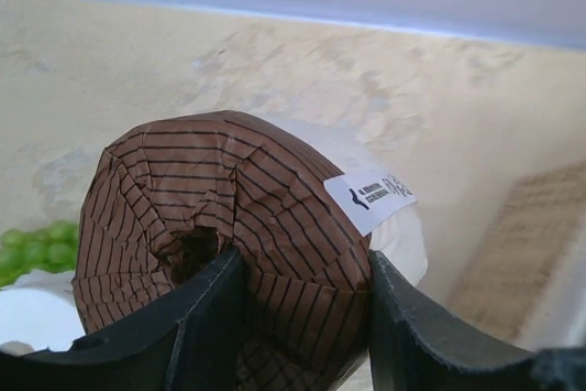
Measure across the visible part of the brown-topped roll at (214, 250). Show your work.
True size ≈ 11.1 cm
Endpoints: (100, 162), (359, 363)
Size in the image = √((359 - 100)² + (363 - 162)²) = 328 px
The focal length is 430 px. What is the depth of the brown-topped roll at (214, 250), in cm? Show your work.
Depth = focal length · true size / size in the image = 430 · 11.1 / 328 = 14.6 cm
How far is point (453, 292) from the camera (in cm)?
42.9
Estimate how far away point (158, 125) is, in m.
0.144
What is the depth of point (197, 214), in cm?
13.6
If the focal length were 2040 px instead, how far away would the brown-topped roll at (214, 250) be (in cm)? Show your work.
Depth = focal length · true size / size in the image = 2040 · 11.1 / 328 = 69.0 cm
